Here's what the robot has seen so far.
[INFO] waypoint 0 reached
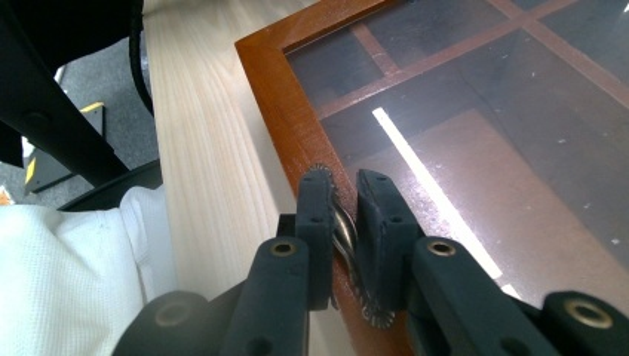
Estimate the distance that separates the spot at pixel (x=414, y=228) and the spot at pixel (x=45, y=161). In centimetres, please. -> 170.6
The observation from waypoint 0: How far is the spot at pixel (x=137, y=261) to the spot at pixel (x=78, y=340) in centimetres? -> 6.7
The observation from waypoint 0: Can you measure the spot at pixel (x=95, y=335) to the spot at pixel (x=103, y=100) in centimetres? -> 155.5
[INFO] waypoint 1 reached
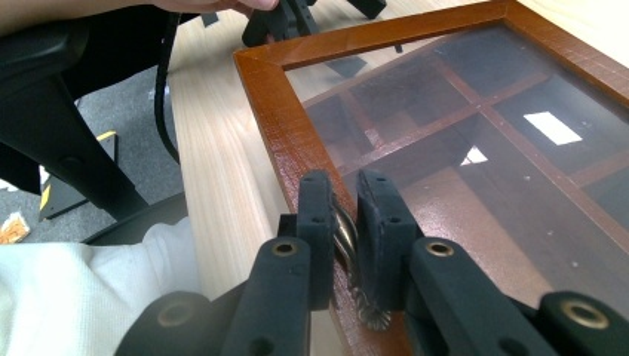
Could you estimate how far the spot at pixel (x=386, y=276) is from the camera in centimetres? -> 8.2
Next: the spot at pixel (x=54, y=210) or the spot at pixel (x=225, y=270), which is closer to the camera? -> spot at pixel (x=225, y=270)
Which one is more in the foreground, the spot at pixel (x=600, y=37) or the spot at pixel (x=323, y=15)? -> spot at pixel (x=600, y=37)
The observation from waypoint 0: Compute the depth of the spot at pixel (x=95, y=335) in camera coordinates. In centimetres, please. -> 23.1
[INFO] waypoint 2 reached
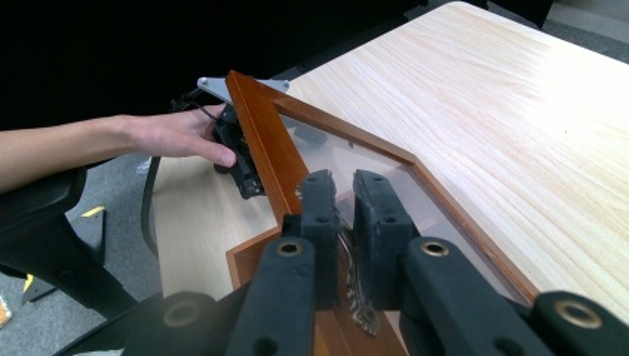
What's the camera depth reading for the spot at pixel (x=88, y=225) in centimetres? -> 151.0
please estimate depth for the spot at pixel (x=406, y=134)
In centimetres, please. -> 40.9
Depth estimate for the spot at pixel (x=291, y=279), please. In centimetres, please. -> 6.1
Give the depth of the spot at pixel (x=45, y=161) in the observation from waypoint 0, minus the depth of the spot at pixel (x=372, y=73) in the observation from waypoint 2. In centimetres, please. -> 83.3
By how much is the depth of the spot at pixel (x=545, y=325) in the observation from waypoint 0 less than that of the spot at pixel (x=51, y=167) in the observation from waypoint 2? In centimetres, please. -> 30.9
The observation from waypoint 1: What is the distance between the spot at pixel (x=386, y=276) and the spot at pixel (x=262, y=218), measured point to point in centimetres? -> 18.0
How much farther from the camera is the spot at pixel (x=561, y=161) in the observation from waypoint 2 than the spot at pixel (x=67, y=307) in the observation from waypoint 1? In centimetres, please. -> 5.4
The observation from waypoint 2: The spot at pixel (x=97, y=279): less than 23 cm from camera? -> No
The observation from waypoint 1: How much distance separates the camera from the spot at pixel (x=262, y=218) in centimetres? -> 25.2
